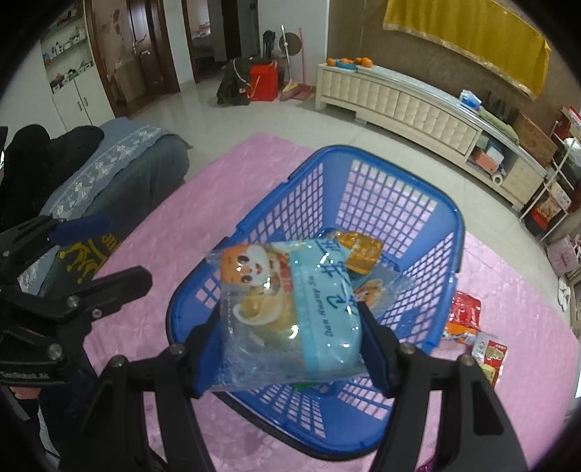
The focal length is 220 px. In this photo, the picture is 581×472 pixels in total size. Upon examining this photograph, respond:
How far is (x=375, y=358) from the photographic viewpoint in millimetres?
76

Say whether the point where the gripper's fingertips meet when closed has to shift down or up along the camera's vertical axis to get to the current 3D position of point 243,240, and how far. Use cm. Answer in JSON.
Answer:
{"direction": "up", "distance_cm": 4.3}

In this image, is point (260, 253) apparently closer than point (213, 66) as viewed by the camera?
Yes

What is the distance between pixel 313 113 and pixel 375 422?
1.65m

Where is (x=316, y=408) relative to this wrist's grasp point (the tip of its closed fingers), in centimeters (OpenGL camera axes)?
(2.1, -10.7, -3.2)

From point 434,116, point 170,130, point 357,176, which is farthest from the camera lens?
point 170,130

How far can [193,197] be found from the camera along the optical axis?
0.36 m

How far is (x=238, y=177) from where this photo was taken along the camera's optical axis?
38.2 cm

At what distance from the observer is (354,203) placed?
0.28 meters

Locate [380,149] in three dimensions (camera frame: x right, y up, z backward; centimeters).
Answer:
(52.7, 58.7, -114.4)

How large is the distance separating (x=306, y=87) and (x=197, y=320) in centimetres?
201.6

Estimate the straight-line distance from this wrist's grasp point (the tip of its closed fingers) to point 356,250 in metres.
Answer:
0.17

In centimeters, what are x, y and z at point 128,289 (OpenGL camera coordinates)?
(-8.0, -2.0, -8.6)

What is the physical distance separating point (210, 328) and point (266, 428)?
0.07 m

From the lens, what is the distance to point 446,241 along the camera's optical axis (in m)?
0.19

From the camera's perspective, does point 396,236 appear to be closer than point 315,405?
No

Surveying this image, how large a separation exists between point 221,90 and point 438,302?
1.87m

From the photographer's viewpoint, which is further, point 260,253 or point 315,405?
point 315,405

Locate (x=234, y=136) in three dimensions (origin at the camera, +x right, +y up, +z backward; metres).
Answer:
(-0.359, 0.701, -1.227)

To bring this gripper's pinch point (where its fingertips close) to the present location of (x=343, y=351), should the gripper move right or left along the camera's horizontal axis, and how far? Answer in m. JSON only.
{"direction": "right", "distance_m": 0.021}

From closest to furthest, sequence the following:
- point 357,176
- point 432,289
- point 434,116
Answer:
1. point 432,289
2. point 357,176
3. point 434,116

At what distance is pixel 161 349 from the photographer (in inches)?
8.94

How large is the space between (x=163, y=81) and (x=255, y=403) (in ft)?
10.20

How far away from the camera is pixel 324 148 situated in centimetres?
22.4

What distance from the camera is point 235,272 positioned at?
0.11 meters

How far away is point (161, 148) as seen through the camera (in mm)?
506

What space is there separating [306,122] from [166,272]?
1.35m
